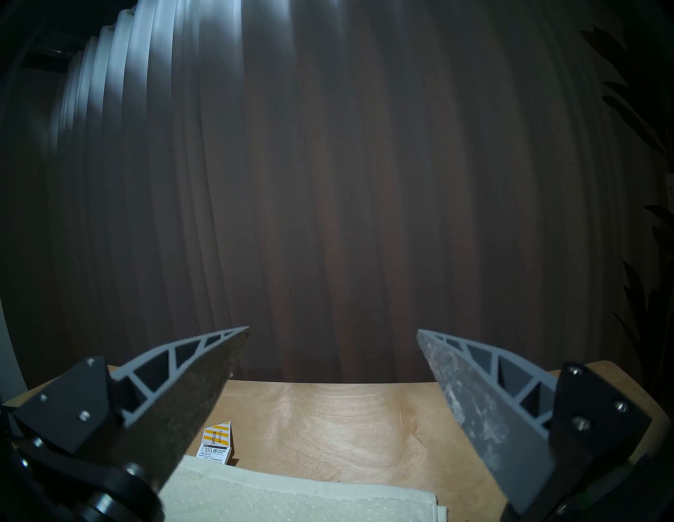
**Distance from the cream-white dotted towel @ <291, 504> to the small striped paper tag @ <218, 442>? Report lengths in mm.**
144 millimetres

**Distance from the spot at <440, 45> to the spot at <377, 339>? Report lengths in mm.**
1066 millimetres

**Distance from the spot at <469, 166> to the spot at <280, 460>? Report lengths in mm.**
893 millimetres

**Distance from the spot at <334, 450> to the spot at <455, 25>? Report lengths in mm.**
1214 millimetres

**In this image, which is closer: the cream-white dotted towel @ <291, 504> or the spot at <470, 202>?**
The cream-white dotted towel @ <291, 504>

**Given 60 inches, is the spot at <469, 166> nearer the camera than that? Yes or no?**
Yes

